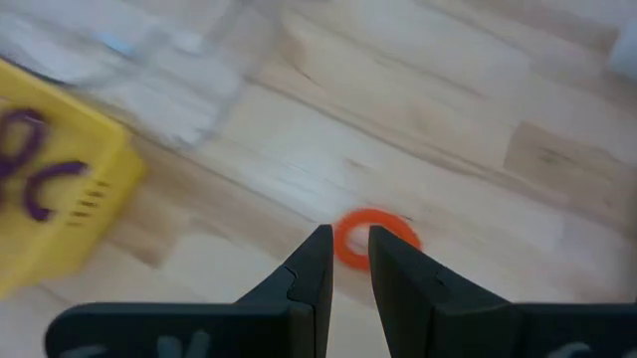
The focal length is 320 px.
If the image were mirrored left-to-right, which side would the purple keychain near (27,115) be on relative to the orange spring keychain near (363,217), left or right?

Right

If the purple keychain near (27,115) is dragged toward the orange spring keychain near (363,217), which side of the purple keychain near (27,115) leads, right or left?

Right

